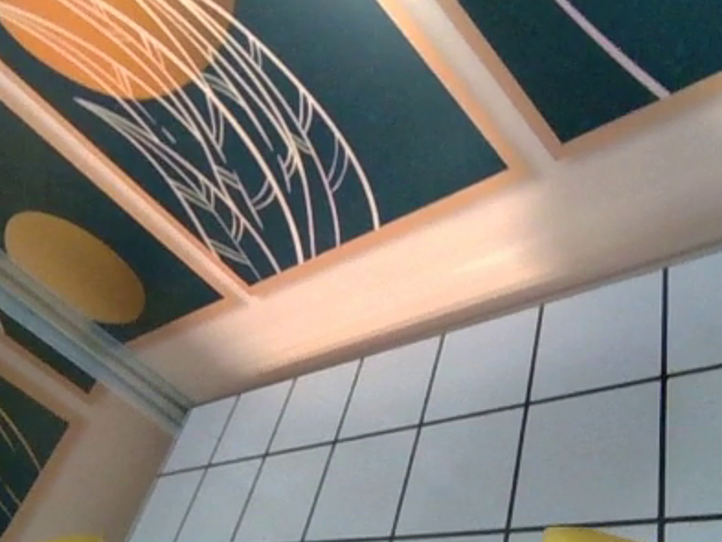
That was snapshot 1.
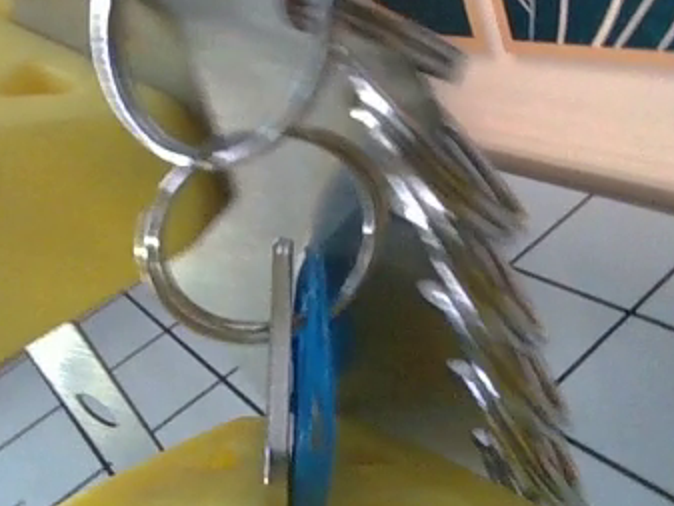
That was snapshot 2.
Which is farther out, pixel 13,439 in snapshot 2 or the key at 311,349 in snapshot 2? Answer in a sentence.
Pixel 13,439 in snapshot 2 is more distant.
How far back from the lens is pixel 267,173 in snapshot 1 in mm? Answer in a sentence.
The depth is 621mm.
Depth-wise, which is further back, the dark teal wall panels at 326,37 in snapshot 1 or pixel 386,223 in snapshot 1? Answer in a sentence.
Pixel 386,223 in snapshot 1 is deeper.
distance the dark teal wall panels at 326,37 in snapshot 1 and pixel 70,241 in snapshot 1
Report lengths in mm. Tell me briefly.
Straight line: 408mm.
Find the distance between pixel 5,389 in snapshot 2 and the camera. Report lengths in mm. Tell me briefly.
Depth: 670mm.
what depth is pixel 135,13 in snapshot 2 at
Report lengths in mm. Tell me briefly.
Roughly 65mm from the viewpoint.
